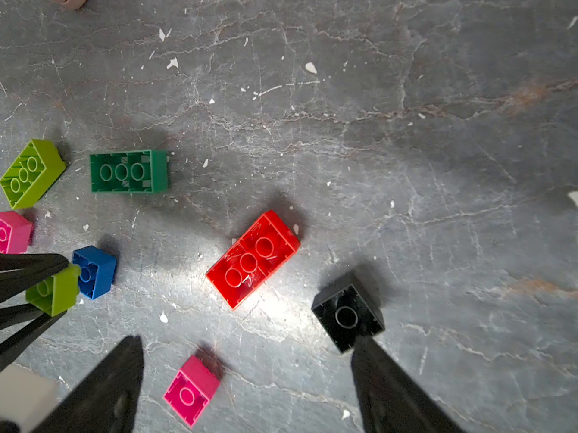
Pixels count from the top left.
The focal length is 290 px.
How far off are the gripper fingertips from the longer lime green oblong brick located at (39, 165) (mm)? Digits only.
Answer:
277
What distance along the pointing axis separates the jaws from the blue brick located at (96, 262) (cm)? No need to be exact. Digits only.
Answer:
14
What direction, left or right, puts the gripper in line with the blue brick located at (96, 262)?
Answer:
left
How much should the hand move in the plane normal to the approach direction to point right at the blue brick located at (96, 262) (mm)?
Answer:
left: 138; down: 82
